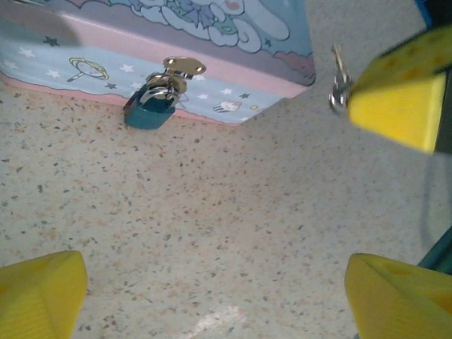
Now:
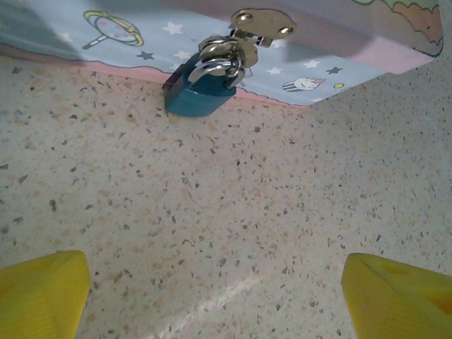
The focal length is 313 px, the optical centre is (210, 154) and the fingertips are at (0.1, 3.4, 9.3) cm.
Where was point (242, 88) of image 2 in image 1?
[184, 110]
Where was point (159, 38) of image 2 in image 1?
[119, 74]
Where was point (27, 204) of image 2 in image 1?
[21, 187]
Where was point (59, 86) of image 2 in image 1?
[47, 107]
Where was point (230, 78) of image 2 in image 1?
[168, 100]
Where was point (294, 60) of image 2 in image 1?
[213, 88]
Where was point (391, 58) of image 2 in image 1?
[279, 86]
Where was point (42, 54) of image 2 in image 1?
[38, 84]
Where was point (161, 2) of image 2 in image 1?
[117, 53]
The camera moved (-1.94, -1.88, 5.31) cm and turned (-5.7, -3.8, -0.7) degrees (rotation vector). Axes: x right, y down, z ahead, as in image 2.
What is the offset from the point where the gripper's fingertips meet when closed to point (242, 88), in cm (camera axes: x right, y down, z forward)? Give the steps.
Same point in image 1: (184, 110)
Lens distortion: small
Without the rotation = (184, 110) rotated by (5.7, 3.8, 0.7) degrees = (205, 78)
Parallax in x = 205 - 242 = -37 px
Pixels from centre = 205 - 210 = -5 px
Depth = (focal length · move right - pixels from centre · move ahead) / parallax = (313 · (-1.94) - (-5) · 5.31) / (-37) = (-607.22 - (-26.55)) / (-37) = -580.67 / (-37) = 15.7 cm
Right of the camera = (x - centre x) · depth / focal length = (242 - 210) · 15.7 / 313 = 1.6 cm
Down from the camera = (y - centre y) · depth / focal length = (88 - 154) · 15.7 / 313 = -3.3 cm
Offset = (right, down, depth) - fingertips = (1.6, -3.3, 15.7) - (0.1, 3.4, 9.3) = (1.5, -6.7, 6.4) cm
Would closing now pinch that exact spot? no
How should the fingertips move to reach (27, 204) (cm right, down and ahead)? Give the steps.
Same point in image 1: (21, 187)
Lens distortion: small
Without the rotation = (21, 187) rotated by (5.7, 3.8, 0.7) degrees = (49, 153)
Parallax in y = 153 - 204 = -51 px
Pixels from centre = 153 - 154 = -1 px
Depth = (focal length · move down - pixels from centre · move ahead) / parallax = (313 · (-1.88) - (-1) · 5.31) / (-51) = (-588.44 - (-5.31)) / (-51) = -583.13 / (-51) = 11.4 cm
Right of the camera = (x - centre x) · depth / focal length = (27 - 210) · 11.4 / 313 = -6.7 cm
Down from the camera = (y - centre y) · depth / focal length = (204 - 154) · 11.4 / 313 = 1.8 cm
Offset = (right, down, depth) - fingertips = (-6.7, 1.8, 11.4) - (0.1, 3.4, 9.3) = (-6.8, -1.6, 2.1) cm
Would closing now pinch that exact spot? no
